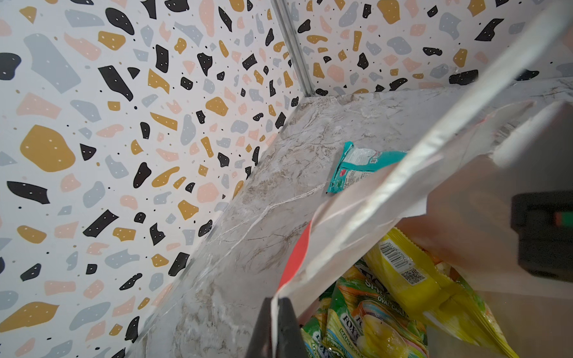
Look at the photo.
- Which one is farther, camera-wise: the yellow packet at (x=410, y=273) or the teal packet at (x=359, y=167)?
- The teal packet is farther.
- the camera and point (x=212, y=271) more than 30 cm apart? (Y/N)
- Y
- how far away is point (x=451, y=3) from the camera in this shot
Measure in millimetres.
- Maybe 460 mm.
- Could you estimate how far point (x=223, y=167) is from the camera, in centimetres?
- Point (x=223, y=167) sits about 57.7 cm away.
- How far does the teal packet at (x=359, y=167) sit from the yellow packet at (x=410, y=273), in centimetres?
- About 26.7 cm apart.
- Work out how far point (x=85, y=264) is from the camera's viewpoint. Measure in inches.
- Close to 14.8 in.
